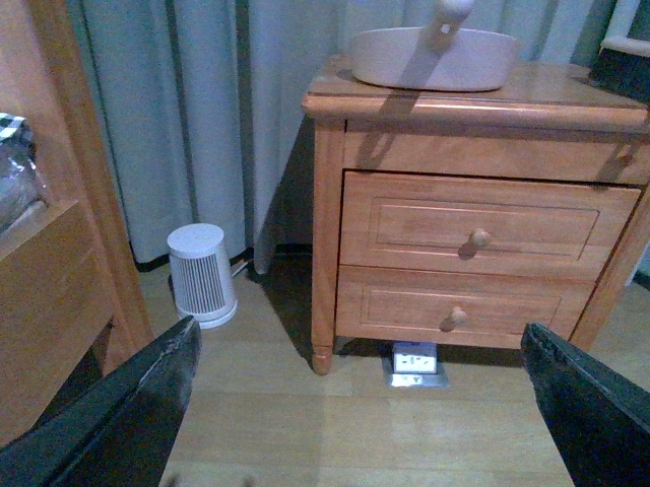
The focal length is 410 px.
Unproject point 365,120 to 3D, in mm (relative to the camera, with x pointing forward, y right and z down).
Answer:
(472, 47, -150)

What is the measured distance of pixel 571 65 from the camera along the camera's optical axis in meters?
0.734

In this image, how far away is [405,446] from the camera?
637mm

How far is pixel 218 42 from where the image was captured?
742mm

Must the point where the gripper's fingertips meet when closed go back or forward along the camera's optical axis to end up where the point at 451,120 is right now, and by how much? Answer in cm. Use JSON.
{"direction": "forward", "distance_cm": 36.0}

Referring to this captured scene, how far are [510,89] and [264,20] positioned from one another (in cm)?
44.9

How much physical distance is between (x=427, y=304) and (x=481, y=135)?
0.268 m

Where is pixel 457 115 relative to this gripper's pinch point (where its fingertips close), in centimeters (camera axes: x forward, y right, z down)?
(35.5, 14.2, -17.3)

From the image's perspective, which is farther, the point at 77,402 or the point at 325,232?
the point at 325,232

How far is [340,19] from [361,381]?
2.168 ft

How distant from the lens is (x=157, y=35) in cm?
74.3

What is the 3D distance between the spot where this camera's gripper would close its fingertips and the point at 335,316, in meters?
0.570

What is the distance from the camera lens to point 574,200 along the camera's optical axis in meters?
0.519

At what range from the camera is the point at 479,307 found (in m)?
0.625

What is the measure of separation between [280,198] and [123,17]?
1.456 ft

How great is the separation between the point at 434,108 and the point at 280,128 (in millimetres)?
454

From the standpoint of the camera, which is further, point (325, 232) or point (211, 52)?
point (211, 52)

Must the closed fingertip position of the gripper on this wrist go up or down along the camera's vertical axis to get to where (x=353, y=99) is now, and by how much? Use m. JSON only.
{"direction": "up", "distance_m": 0.190}

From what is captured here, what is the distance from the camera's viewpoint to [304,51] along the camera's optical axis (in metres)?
0.770

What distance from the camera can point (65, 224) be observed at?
1.434 feet

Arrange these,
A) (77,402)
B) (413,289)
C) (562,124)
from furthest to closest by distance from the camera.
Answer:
(413,289) > (562,124) > (77,402)

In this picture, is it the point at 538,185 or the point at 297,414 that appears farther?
the point at 297,414

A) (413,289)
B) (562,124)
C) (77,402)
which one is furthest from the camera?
(413,289)

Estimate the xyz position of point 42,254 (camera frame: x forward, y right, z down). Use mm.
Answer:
(397, -279, 5)

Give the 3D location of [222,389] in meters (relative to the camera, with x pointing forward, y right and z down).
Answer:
(0.724, -0.182, 0.251)

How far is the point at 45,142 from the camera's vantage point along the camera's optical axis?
0.434 meters

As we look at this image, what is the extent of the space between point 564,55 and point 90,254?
849 millimetres
